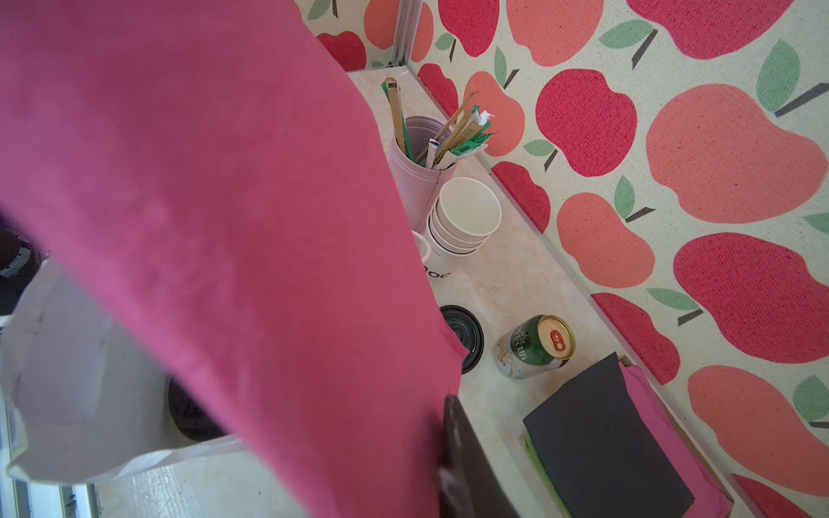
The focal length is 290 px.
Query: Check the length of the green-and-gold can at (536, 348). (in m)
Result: 0.117 metres
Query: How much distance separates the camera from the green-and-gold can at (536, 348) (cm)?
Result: 36.8 centimetres
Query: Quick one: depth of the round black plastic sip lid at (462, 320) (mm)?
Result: 409 millimetres
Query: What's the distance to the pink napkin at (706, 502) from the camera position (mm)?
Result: 389 millimetres
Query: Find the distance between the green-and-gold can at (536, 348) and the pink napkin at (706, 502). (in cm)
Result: 31.1 centimetres
